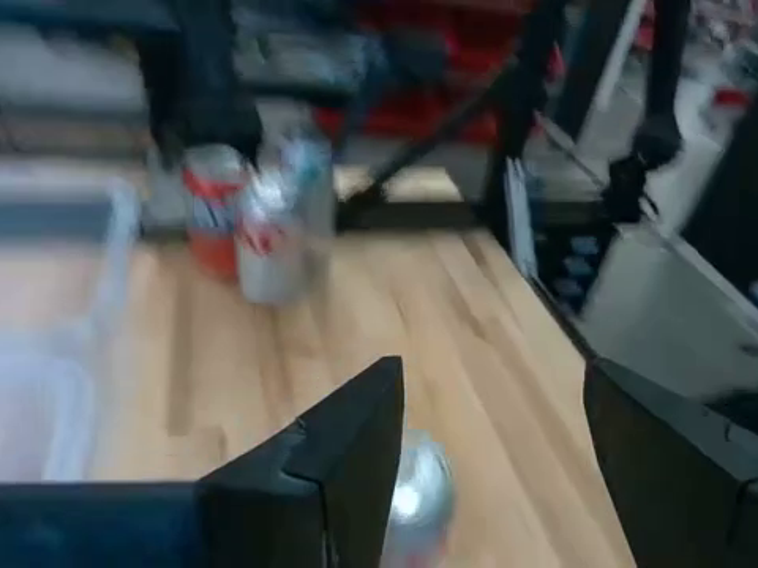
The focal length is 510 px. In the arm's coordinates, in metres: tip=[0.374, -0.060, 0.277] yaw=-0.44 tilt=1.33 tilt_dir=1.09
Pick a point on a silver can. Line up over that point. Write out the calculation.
Silver can: at (422, 505)
Going straight down, the gripper lands: below the image
Gap right in the image ≈ 0.004 m
Gap up in the image ≈ 0.074 m
Image right, in the arm's axes = (cos(yaw), sin(yaw)) = (cos(-0.44), sin(-0.44)) = (0.905, -0.426)
Image up, in the arm's axes = (-sin(yaw), cos(yaw)) = (0.426, 0.905)
Move = gap right × image right + gap up × image up = 0.004 × (0.905, -0.426) + 0.074 × (0.426, 0.905) = (0.035, 0.065) m
Goal = tip + move = (0.374, -0.060) + (0.035, 0.065) = (0.409, 0.005) m
Length of the move = √(0.035² + 0.065²) = 0.074 m
Lined up already (within 0.02 m)? 0.074 ≥ 0.02, so no
